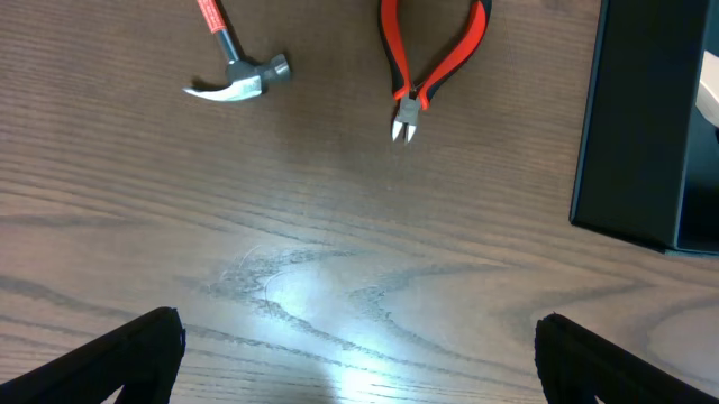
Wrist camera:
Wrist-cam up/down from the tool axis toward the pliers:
up
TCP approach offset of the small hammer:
6.5 in
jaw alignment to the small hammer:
left: 2.7 in, up: 1.7 in
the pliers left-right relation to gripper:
right
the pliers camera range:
9.4 in
